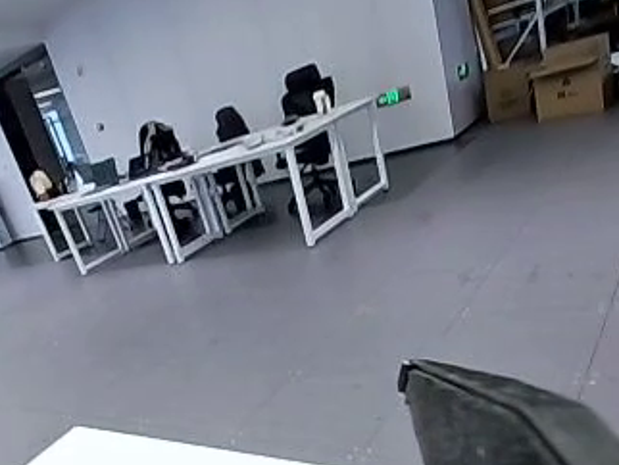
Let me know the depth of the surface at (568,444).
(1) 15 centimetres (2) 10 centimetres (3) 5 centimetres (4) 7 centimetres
4
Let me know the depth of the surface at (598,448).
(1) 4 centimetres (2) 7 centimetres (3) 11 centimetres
2
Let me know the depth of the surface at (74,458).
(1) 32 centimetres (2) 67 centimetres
2
